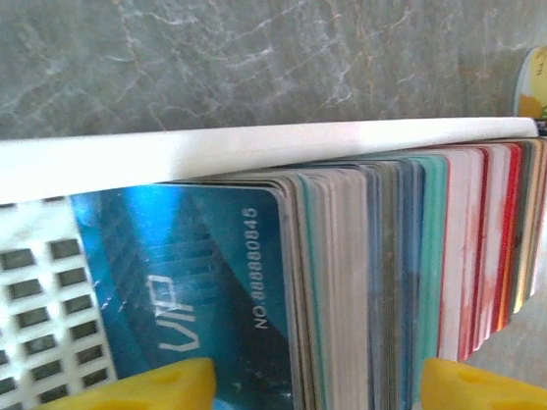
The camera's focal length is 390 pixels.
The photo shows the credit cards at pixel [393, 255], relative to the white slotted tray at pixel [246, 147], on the right.
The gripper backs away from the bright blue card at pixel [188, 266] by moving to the right.
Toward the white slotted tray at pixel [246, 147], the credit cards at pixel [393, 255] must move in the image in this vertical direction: up.
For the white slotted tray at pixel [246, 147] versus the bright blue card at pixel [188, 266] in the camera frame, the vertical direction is up.
